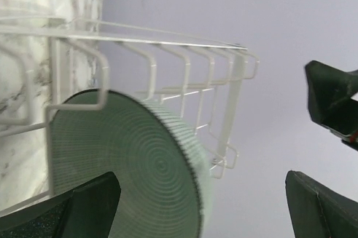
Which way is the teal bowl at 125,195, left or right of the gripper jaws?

Left

